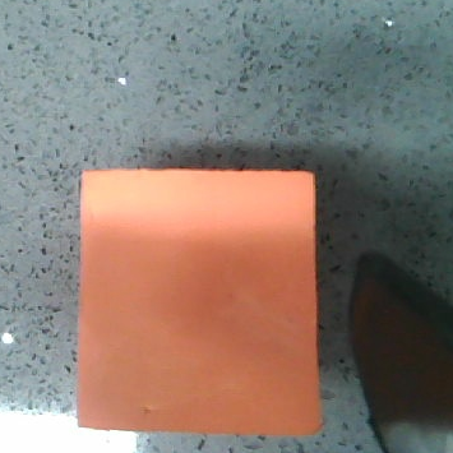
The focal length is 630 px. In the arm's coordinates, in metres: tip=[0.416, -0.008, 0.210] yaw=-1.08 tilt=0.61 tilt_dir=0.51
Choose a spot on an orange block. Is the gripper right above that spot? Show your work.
Orange block: pixel (198, 297)
Spot straight below the gripper: (184, 304)
Error right in the picture: about 0.003 m
Error up in the picture: about 0.002 m
Picture right, in the arm's axes = (cos(yaw), sin(yaw)) = (cos(-1.08), sin(-1.08)) = (0.471, -0.882)
Picture up, in the arm's axes = (-sin(yaw), cos(yaw)) = (0.882, 0.471)
Move = error right * picture right + error up * picture up = 0.003 * (0.471, -0.882) + 0.002 * (0.882, 0.471) = (0.003, -0.002) m
Target = tip + move = (0.416, -0.008) + (0.003, -0.002) = (0.419, -0.010) m
Distance to move = sqrt(0.003^2 + (-0.002)^2) = 0.004 m
Lined up (within 0.02 m)? 0.004 < 0.02, so yes
